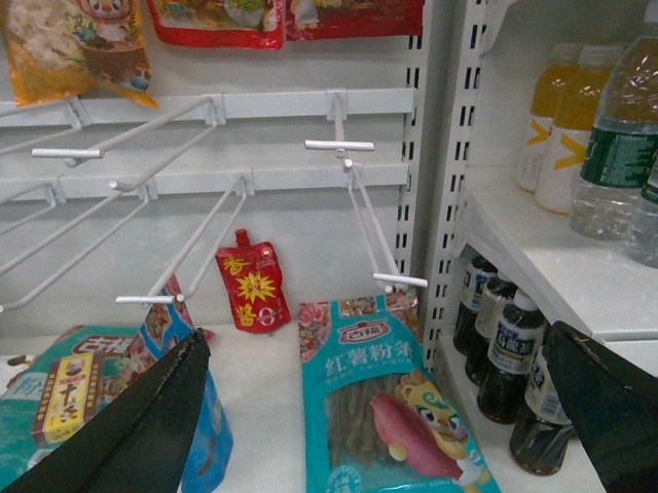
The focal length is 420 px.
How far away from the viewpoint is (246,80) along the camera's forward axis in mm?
513

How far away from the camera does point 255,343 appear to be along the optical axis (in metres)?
0.667

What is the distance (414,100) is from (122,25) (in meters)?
0.356

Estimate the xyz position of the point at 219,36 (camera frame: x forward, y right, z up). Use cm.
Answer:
(46.2, -13.2, 24.9)

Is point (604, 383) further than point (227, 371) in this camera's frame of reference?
No

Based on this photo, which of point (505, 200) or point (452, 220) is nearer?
point (505, 200)

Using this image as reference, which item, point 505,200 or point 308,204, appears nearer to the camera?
point 505,200

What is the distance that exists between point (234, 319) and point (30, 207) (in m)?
0.331

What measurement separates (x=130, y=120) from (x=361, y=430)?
46.7cm

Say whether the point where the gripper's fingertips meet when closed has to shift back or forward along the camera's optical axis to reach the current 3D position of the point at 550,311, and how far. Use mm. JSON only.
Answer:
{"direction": "forward", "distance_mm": 278}

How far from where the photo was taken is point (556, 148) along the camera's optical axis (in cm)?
47.5

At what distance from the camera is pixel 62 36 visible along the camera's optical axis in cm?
43.4

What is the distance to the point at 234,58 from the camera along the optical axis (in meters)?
0.500

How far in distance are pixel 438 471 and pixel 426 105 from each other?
1.531ft

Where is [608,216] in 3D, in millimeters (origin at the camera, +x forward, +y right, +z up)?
(431, 284, 43)

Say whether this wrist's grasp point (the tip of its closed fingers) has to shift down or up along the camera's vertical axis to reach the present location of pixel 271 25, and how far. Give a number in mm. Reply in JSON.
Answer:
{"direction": "up", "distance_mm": 282}

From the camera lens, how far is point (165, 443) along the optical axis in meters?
0.078

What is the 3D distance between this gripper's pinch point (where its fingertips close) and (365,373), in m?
0.465

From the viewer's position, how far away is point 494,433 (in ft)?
1.885

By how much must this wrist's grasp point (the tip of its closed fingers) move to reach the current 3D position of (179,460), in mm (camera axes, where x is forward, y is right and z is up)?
(-16, -41, -19)

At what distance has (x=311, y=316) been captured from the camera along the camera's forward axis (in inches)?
27.01

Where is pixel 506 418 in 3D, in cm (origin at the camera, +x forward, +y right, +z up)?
(58.1, 23.8, -22.8)

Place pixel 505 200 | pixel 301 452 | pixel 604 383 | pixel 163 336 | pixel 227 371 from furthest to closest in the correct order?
pixel 227 371
pixel 505 200
pixel 301 452
pixel 163 336
pixel 604 383

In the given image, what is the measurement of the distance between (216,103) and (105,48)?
4.85 inches

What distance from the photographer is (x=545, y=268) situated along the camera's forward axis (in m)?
0.398

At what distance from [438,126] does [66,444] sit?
0.611m

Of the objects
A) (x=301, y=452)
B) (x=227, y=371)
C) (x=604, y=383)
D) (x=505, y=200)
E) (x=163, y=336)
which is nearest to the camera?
(x=604, y=383)
